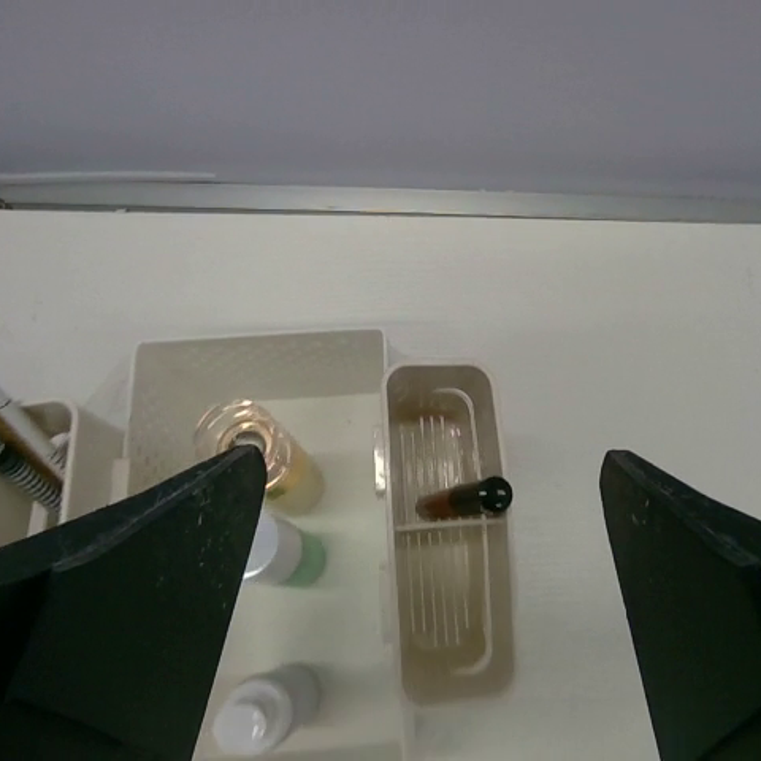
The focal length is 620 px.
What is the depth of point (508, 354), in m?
0.402
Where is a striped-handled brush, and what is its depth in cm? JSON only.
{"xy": [18, 468], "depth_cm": 24.8}
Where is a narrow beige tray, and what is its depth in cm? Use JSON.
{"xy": [449, 634], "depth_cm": 23.6}
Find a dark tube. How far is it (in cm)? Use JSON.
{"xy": [465, 498], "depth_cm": 23.2}
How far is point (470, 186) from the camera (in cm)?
45.3
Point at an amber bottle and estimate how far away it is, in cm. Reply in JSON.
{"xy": [289, 463], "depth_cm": 28.9}
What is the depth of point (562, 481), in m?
0.376
